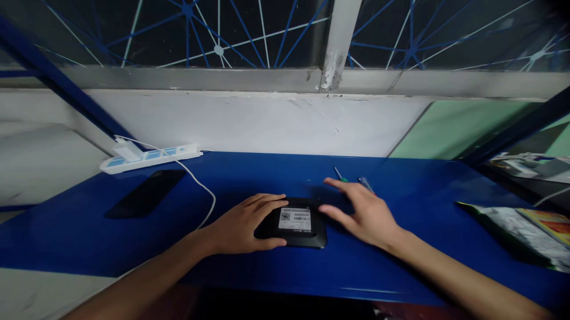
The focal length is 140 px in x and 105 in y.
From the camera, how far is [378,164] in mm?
507

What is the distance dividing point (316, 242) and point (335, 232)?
0.040m

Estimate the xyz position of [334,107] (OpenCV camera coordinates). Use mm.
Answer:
(113, -175, 367)

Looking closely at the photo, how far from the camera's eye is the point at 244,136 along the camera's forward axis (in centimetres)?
45.3

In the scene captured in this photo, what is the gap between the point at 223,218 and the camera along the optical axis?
0.774 ft

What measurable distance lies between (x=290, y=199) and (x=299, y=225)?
0.068m

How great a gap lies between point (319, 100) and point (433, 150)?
44.1 cm

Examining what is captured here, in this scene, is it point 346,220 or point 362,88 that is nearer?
point 346,220

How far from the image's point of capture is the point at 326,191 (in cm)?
32.1

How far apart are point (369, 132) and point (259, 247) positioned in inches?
18.04

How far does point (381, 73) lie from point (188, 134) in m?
0.639

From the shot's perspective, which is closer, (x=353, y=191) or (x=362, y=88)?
(x=353, y=191)

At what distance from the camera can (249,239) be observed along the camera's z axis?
0.705 feet

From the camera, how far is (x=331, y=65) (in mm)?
347

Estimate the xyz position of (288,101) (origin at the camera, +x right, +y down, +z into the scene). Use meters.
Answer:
(-0.007, -0.193, 0.357)

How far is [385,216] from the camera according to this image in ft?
0.681

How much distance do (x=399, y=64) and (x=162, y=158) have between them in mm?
751

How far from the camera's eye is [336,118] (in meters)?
0.389

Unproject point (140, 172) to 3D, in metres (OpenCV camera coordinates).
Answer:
(-0.474, 0.060, 0.438)

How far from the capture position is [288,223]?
25.5cm
